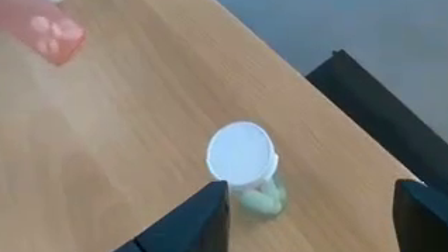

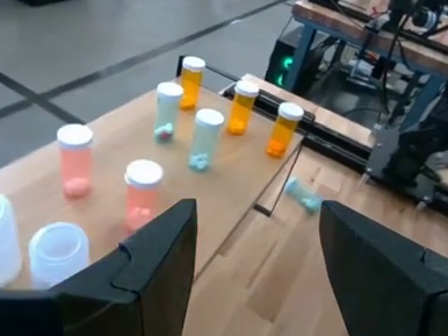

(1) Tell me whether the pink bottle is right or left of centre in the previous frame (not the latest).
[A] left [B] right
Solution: A
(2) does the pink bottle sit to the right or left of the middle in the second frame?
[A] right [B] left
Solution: B
